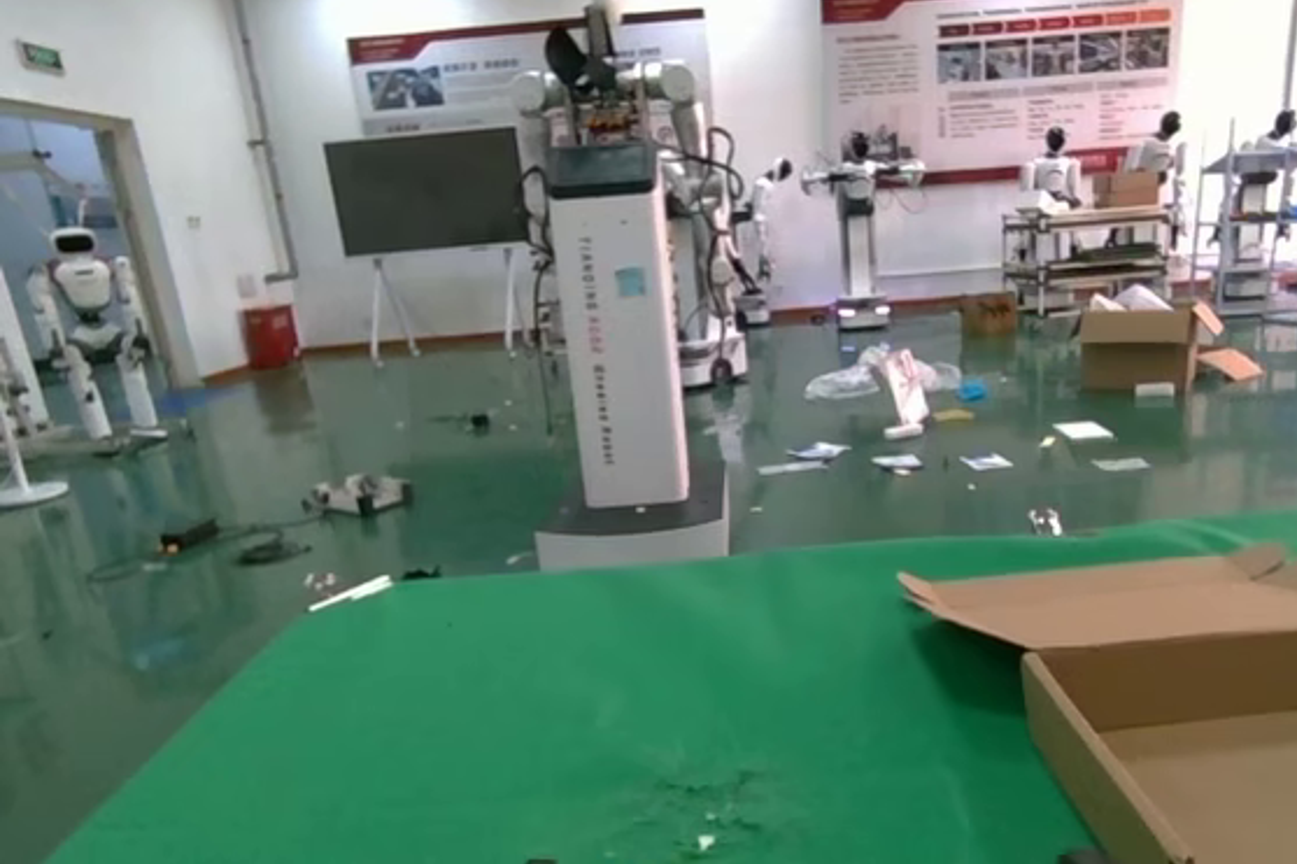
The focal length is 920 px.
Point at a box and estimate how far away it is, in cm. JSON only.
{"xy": [1114, 192], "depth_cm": 562.3}
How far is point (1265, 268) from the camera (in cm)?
544.6
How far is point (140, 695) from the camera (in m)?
2.333
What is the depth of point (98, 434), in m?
4.662
